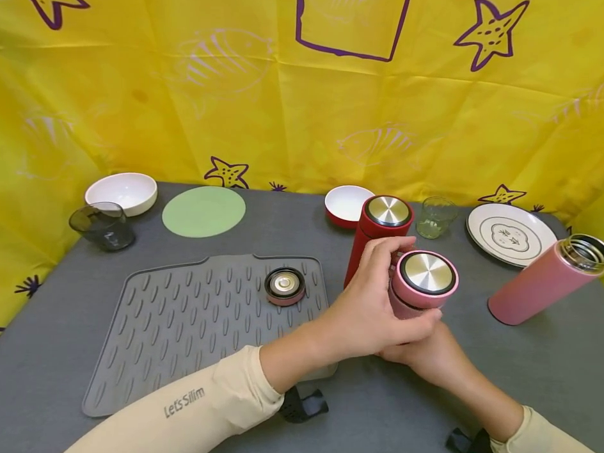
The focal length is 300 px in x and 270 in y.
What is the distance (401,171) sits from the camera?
0.631 m

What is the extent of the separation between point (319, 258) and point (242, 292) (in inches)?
6.04

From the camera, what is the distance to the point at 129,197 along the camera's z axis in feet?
2.156

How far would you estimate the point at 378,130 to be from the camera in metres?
0.537

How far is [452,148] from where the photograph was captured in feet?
1.884

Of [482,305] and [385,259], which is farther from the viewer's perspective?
[482,305]

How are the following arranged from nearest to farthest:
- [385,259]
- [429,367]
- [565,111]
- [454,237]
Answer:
1. [385,259]
2. [429,367]
3. [565,111]
4. [454,237]

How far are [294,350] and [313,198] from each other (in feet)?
1.503

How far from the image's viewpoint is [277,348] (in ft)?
0.948

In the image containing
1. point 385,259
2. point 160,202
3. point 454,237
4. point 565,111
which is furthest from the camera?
point 160,202

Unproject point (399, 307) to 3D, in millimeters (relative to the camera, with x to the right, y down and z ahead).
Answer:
(103, 96, 305)

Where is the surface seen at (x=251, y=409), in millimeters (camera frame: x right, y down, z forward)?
(-43, 179, 272)

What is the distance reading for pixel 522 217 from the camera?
0.581 meters

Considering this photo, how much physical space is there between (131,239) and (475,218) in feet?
2.283

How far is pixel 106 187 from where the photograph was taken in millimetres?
645

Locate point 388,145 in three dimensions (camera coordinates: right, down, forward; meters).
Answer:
(0.170, -0.179, 0.570)

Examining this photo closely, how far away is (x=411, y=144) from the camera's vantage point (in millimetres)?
574

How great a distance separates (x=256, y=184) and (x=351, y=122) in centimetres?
27.8

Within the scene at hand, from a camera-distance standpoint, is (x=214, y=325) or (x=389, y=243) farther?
(x=214, y=325)

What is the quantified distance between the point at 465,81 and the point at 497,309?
1.438 feet

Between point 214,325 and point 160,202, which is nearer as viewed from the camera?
point 214,325

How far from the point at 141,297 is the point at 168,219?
0.185 m

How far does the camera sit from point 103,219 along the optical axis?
0.583m
